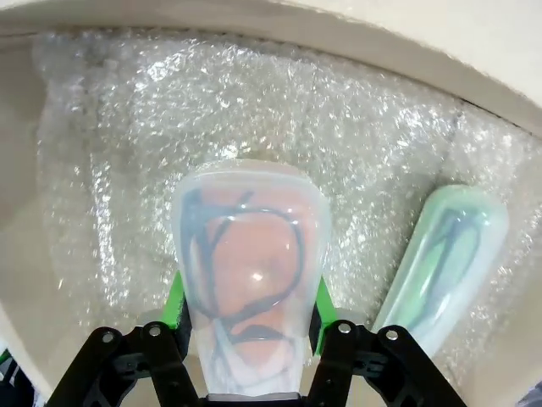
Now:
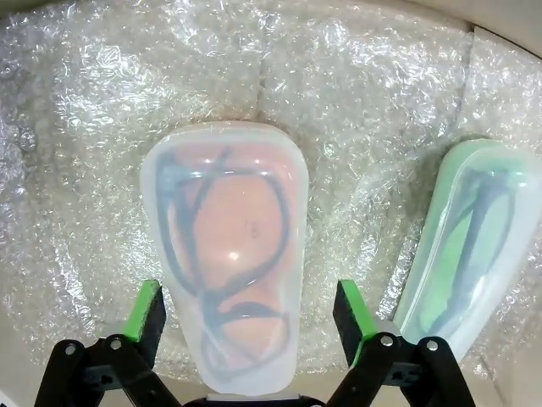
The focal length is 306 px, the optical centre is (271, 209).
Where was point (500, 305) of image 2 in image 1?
[466, 319]
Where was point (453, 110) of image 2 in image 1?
[440, 160]
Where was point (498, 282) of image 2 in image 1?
[463, 297]
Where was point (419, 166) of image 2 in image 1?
[408, 200]
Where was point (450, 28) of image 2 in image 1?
[448, 97]
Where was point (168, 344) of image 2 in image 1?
hidden
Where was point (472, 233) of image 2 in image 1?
[444, 256]
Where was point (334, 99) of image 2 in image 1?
[352, 144]
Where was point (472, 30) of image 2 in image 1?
[465, 100]
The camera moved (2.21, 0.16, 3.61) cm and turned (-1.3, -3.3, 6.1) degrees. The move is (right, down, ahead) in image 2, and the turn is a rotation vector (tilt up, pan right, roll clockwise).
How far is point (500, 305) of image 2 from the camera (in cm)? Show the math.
Match in image 1: (466, 319)
Lens distortion: too large to triangulate
Depth by eye ≈ 17.4 cm
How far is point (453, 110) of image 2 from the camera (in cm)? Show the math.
Match in image 1: (440, 160)
Lens distortion: too large to triangulate
Depth by eye ≈ 11.5 cm
